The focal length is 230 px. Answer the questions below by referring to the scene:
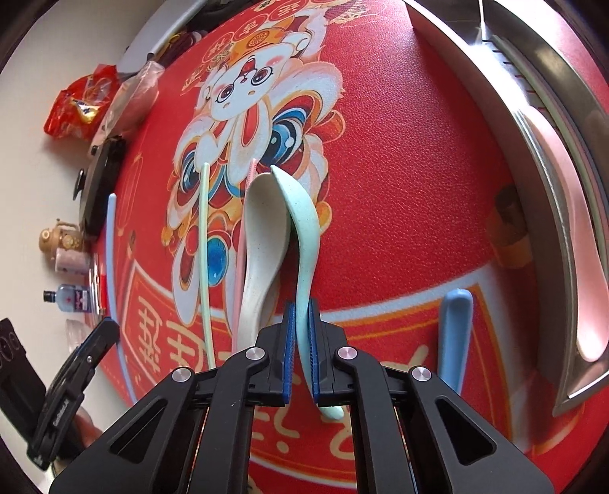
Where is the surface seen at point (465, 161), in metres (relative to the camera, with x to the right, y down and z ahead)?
(0.090, -0.050, 0.098)

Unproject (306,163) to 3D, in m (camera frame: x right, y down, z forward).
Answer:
(0.004, -0.058, 0.148)

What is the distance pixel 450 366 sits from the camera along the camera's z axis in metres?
0.086

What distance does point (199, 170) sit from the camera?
210mm

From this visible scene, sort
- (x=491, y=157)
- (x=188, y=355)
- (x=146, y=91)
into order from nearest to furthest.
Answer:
(x=491, y=157), (x=188, y=355), (x=146, y=91)

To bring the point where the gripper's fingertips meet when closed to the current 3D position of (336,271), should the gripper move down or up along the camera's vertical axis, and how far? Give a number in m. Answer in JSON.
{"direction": "up", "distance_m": 0.026}

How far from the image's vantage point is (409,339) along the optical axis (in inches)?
4.12

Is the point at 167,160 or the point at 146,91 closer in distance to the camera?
the point at 167,160

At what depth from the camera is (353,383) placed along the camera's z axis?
0.066 meters

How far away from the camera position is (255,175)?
169 mm

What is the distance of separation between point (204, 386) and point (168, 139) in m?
0.329

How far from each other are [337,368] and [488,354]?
0.274 feet

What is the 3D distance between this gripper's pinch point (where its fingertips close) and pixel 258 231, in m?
0.058

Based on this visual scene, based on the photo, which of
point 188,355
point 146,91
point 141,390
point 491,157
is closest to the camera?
point 491,157

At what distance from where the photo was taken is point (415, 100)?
11.5cm

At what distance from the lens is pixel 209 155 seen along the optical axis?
0.672 feet

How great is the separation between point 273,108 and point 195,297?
176 millimetres

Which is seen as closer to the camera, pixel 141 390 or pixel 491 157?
pixel 491 157

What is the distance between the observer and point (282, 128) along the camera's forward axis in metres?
0.163

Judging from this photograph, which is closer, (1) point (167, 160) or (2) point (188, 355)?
(2) point (188, 355)

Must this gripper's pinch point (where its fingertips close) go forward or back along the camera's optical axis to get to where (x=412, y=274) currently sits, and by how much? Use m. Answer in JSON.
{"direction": "back", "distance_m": 0.020}

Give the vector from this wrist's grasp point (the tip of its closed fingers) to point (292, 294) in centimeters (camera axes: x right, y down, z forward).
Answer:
(-0.6, -1.1, 1.1)

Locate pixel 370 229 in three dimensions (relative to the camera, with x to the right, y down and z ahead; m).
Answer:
(0.038, -0.013, 0.123)

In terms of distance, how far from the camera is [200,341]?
17.9 cm

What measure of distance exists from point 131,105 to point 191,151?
281 mm

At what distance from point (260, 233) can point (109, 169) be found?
49.8cm
